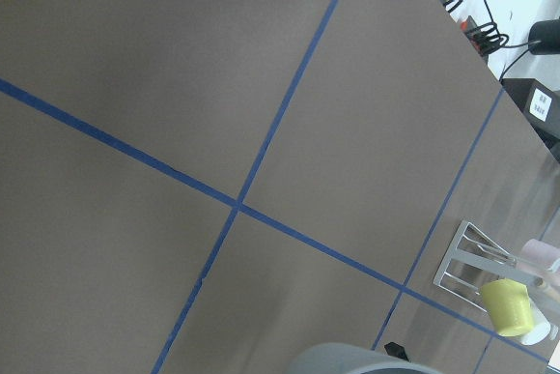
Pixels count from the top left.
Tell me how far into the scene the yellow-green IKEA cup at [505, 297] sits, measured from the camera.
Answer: 75.2 centimetres
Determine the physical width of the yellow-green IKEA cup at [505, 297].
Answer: 6.8 centimetres
